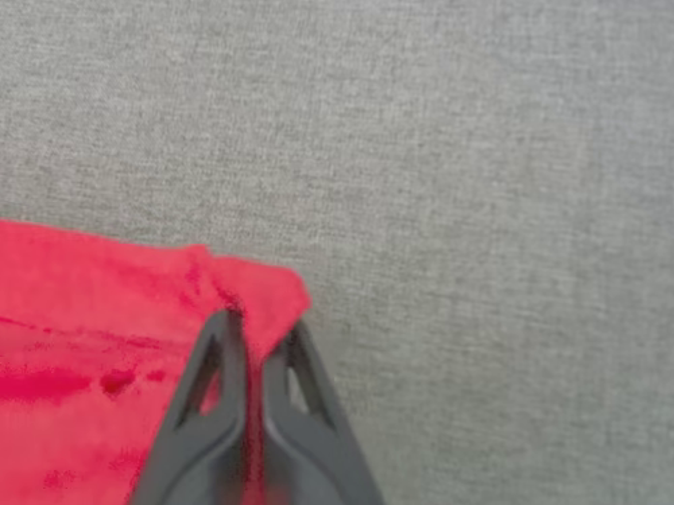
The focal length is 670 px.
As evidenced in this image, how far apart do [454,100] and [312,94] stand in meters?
0.04

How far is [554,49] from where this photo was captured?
210mm

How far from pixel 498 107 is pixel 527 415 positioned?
8.9 centimetres

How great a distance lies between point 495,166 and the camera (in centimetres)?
19.6

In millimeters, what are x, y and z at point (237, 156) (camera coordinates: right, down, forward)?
(-30, -29, 198)

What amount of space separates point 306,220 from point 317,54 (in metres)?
0.06

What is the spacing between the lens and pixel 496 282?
0.603ft

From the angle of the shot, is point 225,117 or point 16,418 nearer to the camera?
point 16,418

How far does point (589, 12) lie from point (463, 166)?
66 millimetres

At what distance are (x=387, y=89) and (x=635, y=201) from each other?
0.248 feet

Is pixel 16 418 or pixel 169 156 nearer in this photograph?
pixel 16 418

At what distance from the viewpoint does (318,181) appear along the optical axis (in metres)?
0.19

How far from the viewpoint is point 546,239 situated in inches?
7.40

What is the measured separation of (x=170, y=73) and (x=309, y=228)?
0.232ft

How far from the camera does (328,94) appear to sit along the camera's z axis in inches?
8.07

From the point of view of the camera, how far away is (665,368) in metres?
0.18

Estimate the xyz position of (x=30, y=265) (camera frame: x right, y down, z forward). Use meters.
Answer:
(-0.086, 0.003, 0.177)

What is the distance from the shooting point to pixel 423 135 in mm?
199

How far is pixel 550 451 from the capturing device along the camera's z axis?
169 millimetres

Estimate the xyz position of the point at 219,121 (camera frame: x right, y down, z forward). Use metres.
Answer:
(-0.036, -0.040, 0.202)
